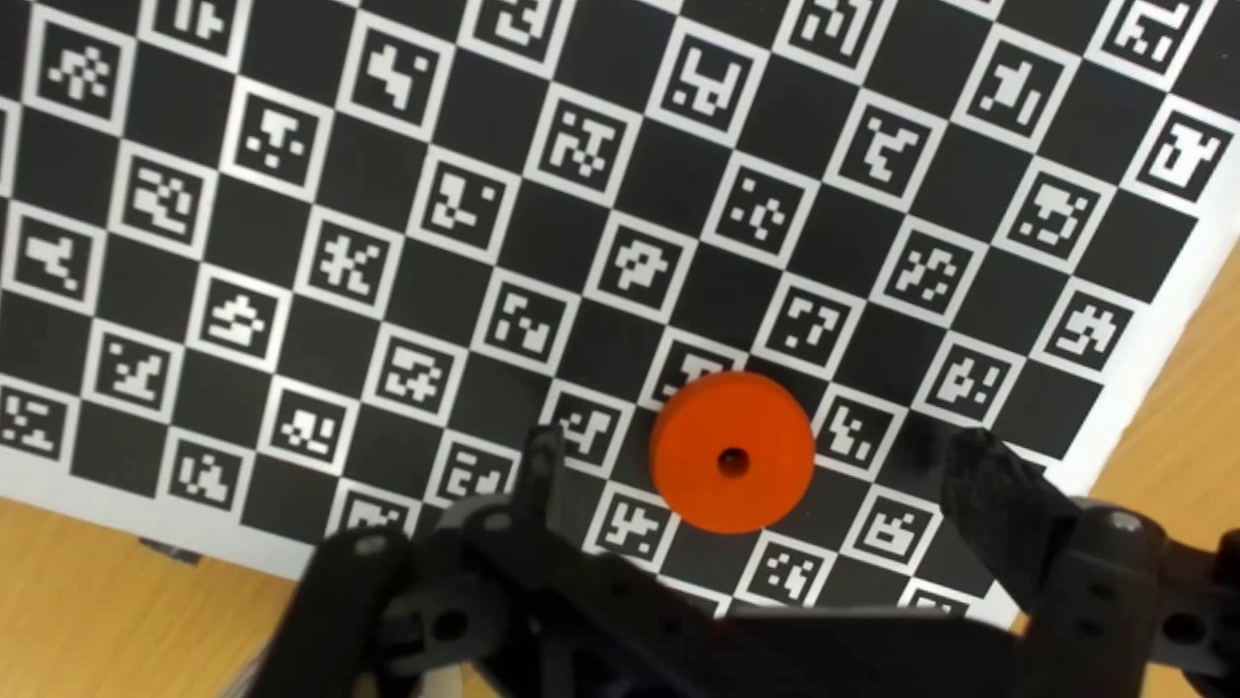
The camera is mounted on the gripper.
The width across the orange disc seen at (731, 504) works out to 0.037 m.
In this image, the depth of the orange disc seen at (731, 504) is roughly 0.159 m.
